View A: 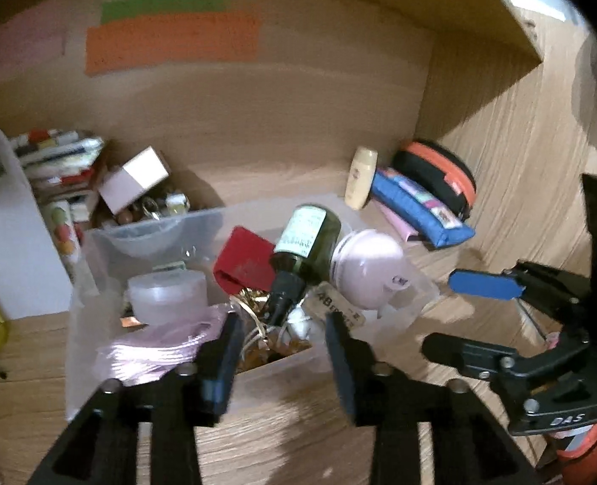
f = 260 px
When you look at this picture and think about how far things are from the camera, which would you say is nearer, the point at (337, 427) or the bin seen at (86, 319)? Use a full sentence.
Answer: Weighing the point at (337, 427) against the bin seen at (86, 319) for camera distance, the nearer is the bin seen at (86, 319).
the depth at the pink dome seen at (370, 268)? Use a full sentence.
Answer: The camera sees the pink dome seen at (370, 268) at a depth of 17.9 cm.
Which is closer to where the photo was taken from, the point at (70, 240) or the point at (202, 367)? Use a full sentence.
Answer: Of the point at (70, 240) and the point at (202, 367), the one in front from the camera's view is the point at (202, 367).
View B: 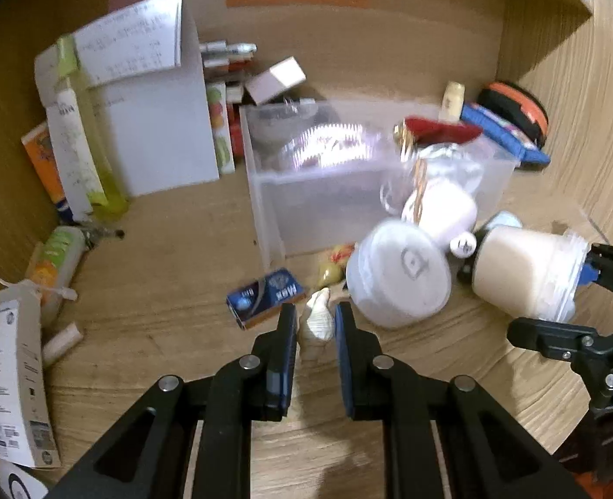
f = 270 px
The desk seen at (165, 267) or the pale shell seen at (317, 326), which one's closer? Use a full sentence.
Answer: Of the pale shell seen at (317, 326) and the desk seen at (165, 267), the camera is closer to the pale shell.
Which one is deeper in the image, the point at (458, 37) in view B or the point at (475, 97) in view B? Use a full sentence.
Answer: Of the point at (475, 97) in view B and the point at (458, 37) in view B, the camera is farther from the point at (475, 97) in view B.
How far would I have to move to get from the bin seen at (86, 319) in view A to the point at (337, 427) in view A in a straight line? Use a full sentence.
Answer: Between the bin seen at (86, 319) in view A and the point at (337, 427) in view A, the distance is 19.3 cm.
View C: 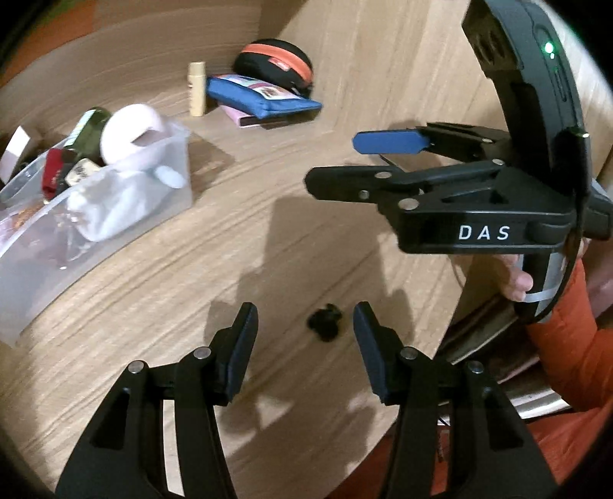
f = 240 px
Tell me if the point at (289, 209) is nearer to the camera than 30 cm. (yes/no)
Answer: Yes.
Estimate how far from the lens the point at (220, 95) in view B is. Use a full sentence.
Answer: Seen from the camera, the point at (220, 95) in view B lies at a depth of 24.7 cm.
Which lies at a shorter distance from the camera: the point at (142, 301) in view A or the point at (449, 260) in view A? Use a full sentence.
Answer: Of the point at (142, 301) in view A and the point at (449, 260) in view A, the lower depth value goes to the point at (142, 301) in view A.
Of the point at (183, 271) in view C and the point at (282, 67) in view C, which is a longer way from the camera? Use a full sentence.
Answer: Of the two, the point at (183, 271) in view C and the point at (282, 67) in view C, the farther is the point at (282, 67) in view C.
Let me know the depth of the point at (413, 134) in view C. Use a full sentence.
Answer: The z-distance from the camera to the point at (413, 134) in view C is 14.3 cm.
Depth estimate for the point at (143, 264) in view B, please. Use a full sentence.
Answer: The distance between the lens and the point at (143, 264) in view B is 20.3 cm.
